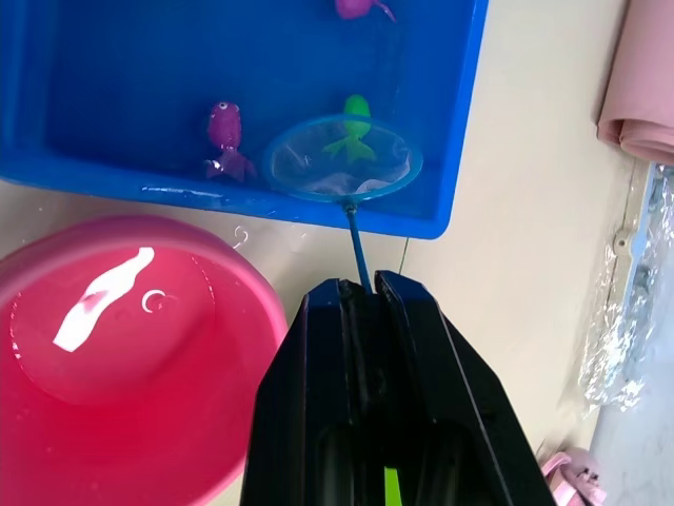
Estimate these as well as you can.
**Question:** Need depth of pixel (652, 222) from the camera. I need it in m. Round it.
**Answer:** 0.44 m.

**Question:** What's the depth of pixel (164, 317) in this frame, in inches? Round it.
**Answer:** 7 in.

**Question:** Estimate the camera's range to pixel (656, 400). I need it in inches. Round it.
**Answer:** 20 in.

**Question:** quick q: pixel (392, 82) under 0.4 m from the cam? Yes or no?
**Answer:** Yes.

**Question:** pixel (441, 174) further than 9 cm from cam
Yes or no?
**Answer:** Yes.

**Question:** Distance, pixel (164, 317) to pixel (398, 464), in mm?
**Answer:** 154 mm.

